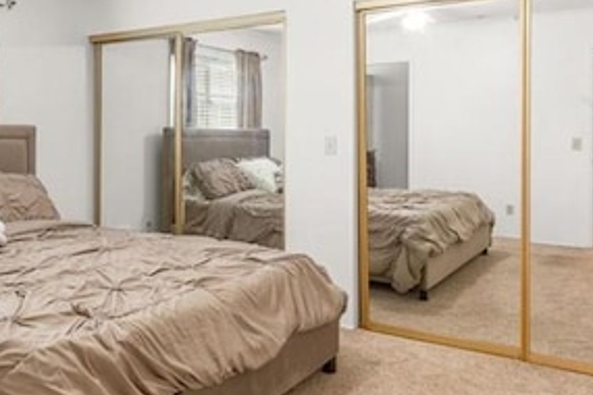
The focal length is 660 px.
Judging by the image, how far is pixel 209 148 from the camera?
4854 millimetres

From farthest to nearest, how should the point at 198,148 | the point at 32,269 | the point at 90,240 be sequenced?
1. the point at 198,148
2. the point at 90,240
3. the point at 32,269

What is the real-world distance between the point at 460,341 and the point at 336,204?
41.4 inches

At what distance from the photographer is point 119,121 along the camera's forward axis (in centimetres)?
514

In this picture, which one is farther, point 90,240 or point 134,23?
point 134,23

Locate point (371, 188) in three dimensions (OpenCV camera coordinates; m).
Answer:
(0.43, -0.06, 4.29)

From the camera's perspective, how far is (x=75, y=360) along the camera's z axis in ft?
5.96

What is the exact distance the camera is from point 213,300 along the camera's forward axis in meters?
2.48

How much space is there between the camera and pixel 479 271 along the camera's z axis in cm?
421

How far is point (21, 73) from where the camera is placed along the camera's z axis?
4.59 metres

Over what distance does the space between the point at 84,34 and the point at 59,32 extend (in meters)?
0.27

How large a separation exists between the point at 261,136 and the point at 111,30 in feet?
5.23

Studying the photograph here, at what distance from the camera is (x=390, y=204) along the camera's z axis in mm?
4296

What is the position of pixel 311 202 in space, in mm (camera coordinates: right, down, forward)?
(68, 29, 4410)

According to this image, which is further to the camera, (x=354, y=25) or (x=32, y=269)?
(x=354, y=25)

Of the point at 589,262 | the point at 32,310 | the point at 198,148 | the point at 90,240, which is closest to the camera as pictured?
the point at 32,310

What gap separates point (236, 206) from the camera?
4.72 meters

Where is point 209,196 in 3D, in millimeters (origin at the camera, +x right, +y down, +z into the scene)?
(-654, -9, 4842)

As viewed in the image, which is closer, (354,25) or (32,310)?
(32,310)

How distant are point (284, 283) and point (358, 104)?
166 centimetres

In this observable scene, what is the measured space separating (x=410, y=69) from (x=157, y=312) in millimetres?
2595

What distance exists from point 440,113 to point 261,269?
1819mm

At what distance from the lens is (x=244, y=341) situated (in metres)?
2.54
